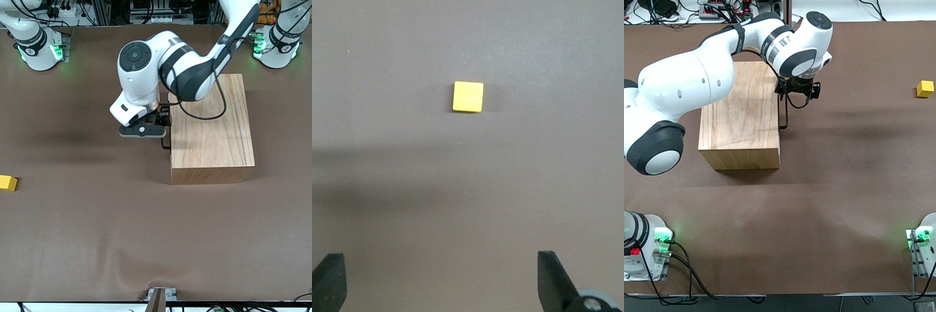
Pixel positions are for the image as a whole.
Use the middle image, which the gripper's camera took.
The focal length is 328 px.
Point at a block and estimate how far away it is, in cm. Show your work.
Position in the image: (469, 96)
Edge pixels: (452, 95), (483, 98)
Span in pixels = sqrt((483 - 452)^2 + (98 - 95)^2) = 31 px
Real span ≈ 5.3 cm
Depth = focal length * real span / span in pixels = 328 * 5.3 / 31 = 56.1 cm
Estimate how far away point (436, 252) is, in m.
0.651
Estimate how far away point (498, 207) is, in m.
0.636
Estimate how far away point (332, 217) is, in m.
0.647
